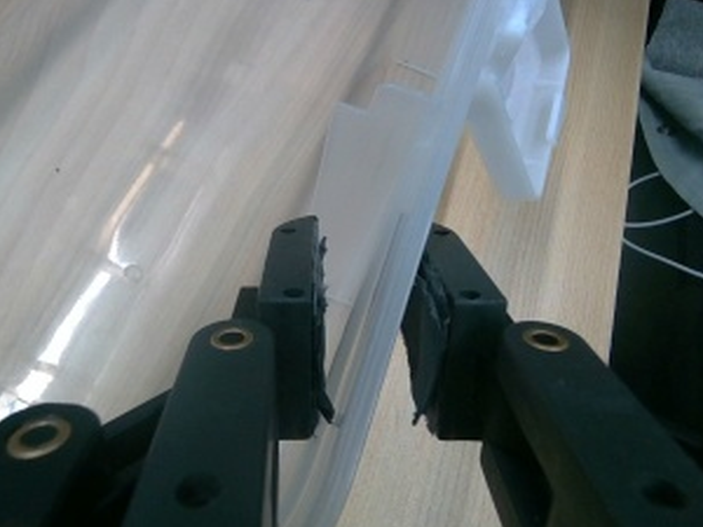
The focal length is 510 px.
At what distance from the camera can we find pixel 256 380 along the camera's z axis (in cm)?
6.6

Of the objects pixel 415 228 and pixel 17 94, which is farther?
pixel 17 94

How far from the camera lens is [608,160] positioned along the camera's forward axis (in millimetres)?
235

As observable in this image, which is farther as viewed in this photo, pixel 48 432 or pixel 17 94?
pixel 17 94

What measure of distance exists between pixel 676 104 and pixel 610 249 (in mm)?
152

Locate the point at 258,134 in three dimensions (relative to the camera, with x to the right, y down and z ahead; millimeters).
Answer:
(-38, -53, 208)

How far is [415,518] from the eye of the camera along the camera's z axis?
15.7 cm

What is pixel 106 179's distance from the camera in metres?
0.187

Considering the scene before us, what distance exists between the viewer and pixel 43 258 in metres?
0.170

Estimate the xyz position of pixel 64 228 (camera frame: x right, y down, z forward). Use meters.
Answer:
(-0.103, -0.013, 0.176)

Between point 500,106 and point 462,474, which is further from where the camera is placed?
point 462,474

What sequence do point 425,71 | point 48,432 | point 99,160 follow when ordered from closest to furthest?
1. point 48,432
2. point 99,160
3. point 425,71

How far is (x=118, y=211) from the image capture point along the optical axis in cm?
18.2

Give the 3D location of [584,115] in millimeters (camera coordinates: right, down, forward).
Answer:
(109, -69, 244)

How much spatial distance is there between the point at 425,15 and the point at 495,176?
14.8 centimetres

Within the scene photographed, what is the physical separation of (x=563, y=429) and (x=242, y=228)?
5.85 inches

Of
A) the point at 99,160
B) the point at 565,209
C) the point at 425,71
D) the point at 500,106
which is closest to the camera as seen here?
the point at 500,106

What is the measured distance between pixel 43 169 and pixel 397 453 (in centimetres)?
16.3

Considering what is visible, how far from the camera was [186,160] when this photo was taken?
0.645ft

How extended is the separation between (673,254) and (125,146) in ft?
0.837

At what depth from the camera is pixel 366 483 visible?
159 mm

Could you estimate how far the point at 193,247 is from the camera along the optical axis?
182 mm

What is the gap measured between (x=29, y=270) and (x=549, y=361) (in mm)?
168
